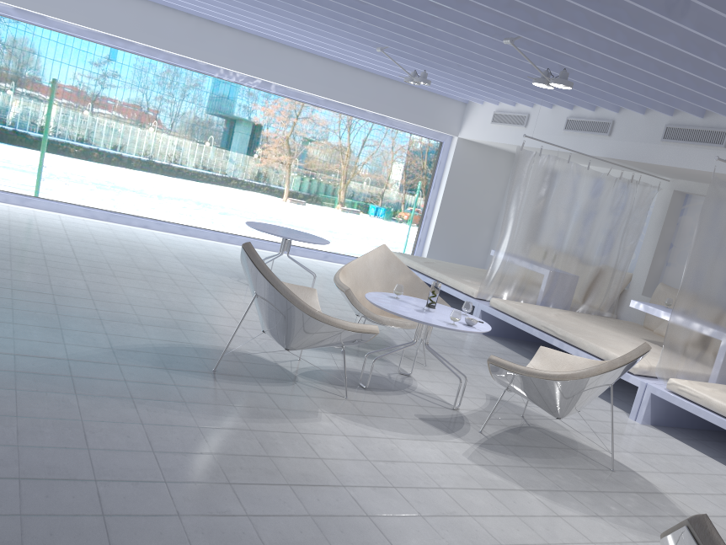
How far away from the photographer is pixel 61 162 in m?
9.73

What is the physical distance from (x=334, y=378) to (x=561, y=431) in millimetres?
1482

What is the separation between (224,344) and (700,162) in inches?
176

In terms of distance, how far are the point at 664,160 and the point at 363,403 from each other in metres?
4.21

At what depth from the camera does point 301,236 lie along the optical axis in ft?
23.2

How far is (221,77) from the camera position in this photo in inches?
343

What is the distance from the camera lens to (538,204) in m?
7.36

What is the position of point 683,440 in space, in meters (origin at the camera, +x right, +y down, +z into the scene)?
(2.27, 1.19, 5.24)

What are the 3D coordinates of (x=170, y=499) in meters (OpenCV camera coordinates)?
(-0.69, 0.81, 2.67)

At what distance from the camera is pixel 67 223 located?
777cm

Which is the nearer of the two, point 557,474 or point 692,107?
point 557,474

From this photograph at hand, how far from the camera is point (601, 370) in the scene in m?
3.98

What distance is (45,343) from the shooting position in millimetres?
3991

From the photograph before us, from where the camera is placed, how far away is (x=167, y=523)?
99.0 inches

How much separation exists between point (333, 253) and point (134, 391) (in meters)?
6.33

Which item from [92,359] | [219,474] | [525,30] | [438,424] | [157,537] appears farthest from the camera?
[525,30]

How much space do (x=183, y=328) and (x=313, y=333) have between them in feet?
4.13

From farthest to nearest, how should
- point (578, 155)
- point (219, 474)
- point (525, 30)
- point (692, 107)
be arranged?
point (578, 155), point (692, 107), point (525, 30), point (219, 474)

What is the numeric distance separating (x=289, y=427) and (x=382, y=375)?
1442 mm

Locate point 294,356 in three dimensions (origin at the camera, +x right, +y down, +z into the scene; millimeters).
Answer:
(-451, 555, 4917)

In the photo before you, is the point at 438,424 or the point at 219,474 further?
the point at 438,424

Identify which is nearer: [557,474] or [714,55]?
[557,474]

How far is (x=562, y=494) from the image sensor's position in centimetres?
365
